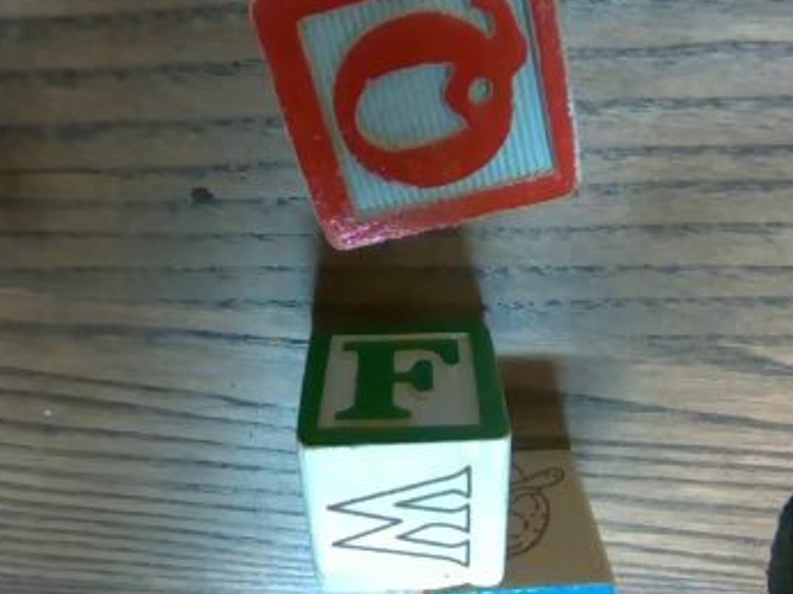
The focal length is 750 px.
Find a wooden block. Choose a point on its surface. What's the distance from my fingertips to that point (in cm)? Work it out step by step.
Where the fingertips would meet: pixel (364, 533), depth: about 9.5 cm
Wooden block: pixel (402, 14), depth: about 7.3 cm
Ahead = object depth - fingertip depth = 7.3 - 9.5 = -2.2 cm
Right of the fingertips: about 0.4 cm
Down from the fingertips: about -5.9 cm
Distance = sqrt(ahead^2 + right^2 + down^2) = sqrt((-2.2)^2 + 0.4^2 + (-5.9)^2) = 6.3 cm
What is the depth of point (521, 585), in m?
0.115
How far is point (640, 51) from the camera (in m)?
0.104
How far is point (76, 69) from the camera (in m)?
0.105
